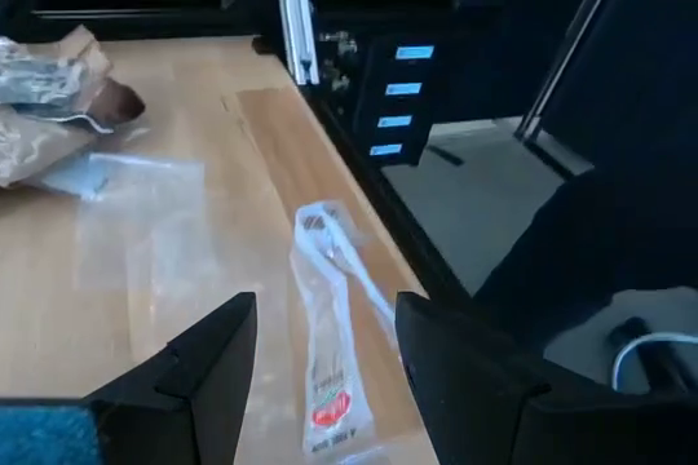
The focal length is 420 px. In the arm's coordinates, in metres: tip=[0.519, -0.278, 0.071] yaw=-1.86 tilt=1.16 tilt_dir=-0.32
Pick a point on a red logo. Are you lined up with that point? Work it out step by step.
Red logo: pixel (331, 410)
Going straight down, the gripper lands at: (299, 424)
Error right in the picture ≈ 0.010 m
Error up in the picture ≈ 0.000 m
Picture right, in the arm's axes = (cos(yaw), sin(yaw)) = (cos(-1.86), sin(-1.86)) = (-0.285, -0.958)
Picture up, in the arm's axes = (-sin(yaw), cos(yaw)) = (0.958, -0.285)
Move = error right × picture right + error up × picture up = 0.010 × (-0.285, -0.958) + 0.000 × (0.958, -0.285) = (-0.003, -0.010) m
Goal = tip + move = (0.519, -0.278) + (-0.003, -0.010) = (0.516, -0.288) m
Length of the move = √((-0.003)² + (-0.010)²) = 0.010 m
Lined up (within 0.02 m)? 0.010 < 0.02, so yes
